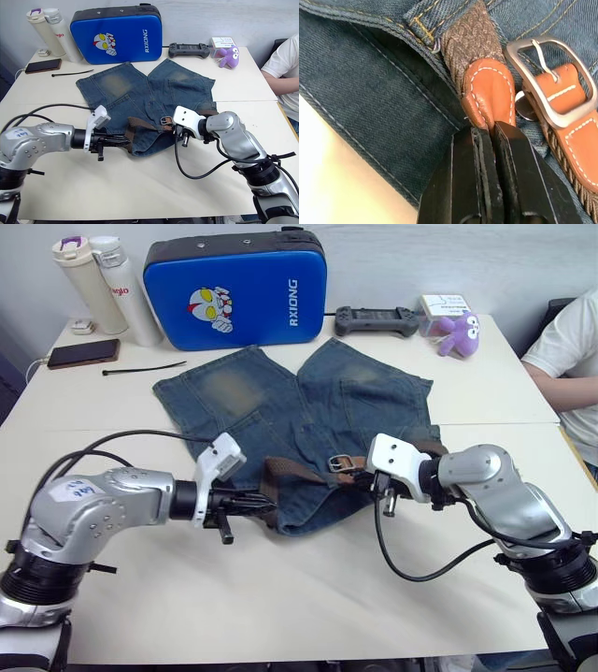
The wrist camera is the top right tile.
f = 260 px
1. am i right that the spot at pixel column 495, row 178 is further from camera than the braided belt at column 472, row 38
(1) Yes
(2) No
2
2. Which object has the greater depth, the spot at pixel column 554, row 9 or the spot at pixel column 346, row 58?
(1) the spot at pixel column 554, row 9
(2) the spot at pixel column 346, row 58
1
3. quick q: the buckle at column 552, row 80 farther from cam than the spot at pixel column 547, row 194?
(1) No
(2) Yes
2
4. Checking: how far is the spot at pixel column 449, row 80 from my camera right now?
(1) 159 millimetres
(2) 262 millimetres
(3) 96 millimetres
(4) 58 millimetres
3
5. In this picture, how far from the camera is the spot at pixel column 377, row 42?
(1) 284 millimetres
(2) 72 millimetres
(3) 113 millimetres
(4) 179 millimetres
3
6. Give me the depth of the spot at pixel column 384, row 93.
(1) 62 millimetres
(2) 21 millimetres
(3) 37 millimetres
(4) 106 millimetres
4
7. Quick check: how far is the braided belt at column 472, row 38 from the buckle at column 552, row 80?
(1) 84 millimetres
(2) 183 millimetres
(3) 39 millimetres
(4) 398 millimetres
3
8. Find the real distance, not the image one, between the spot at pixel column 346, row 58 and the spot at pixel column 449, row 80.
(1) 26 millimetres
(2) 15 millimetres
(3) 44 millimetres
3
